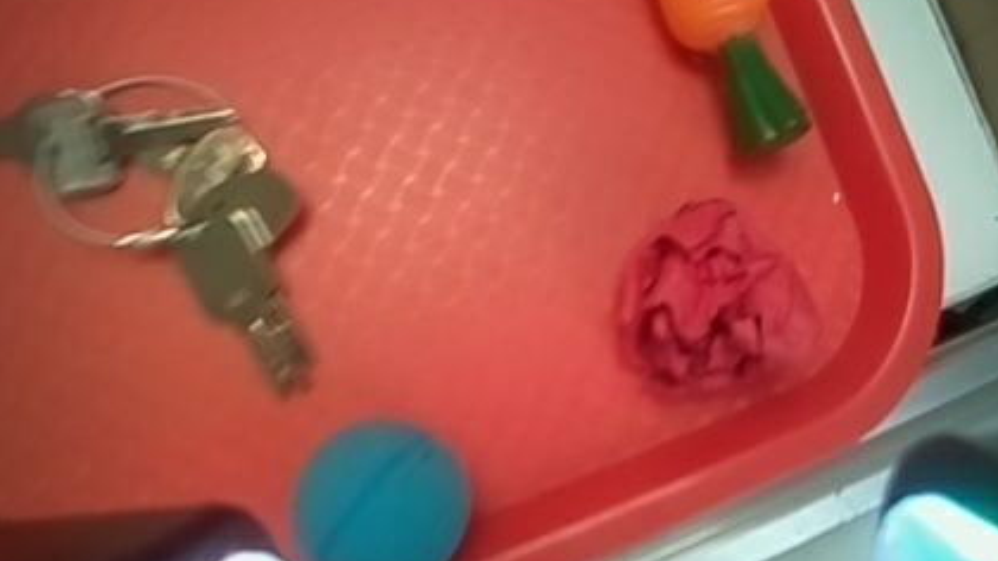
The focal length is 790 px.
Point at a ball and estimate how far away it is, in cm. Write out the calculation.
Pixel: (381, 505)
Edges: (295, 507), (469, 507)
Apparent span = 469 - 295 = 174 px
True span: about 3.9 cm
Depth = focal length * true span / apparent span = 790 * 3.9 / 174 = 17.7 cm
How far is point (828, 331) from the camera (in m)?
0.224
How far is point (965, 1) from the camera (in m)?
0.231
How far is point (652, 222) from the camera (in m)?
0.221
